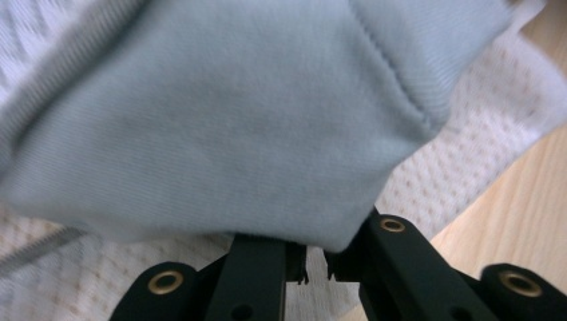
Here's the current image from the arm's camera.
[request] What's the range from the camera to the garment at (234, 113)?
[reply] 0.067 m
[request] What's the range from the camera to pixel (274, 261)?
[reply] 0.061 m
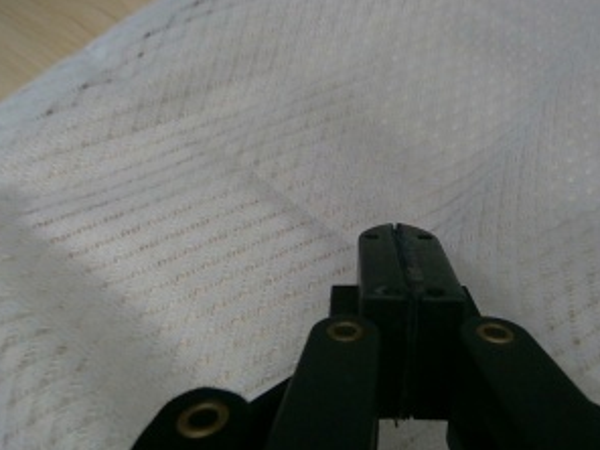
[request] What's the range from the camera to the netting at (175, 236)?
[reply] 0.131 m
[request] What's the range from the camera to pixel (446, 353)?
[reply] 0.073 m
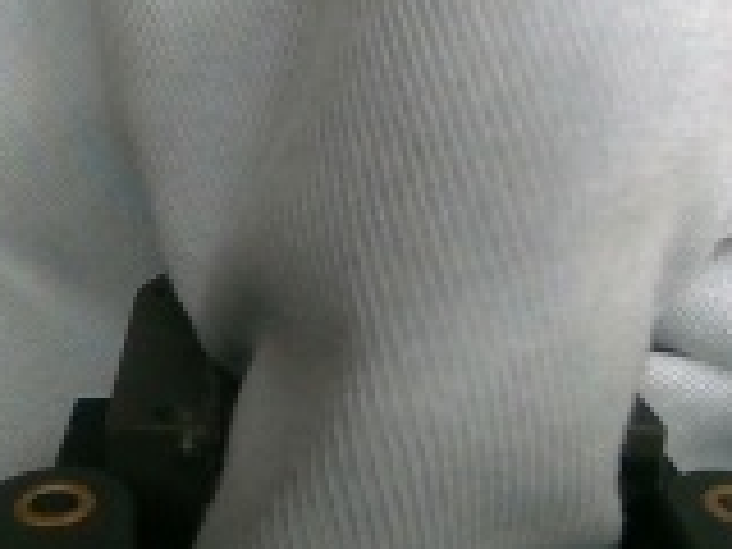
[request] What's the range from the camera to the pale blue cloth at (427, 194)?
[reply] 0.068 m
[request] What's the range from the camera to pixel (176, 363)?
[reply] 0.087 m
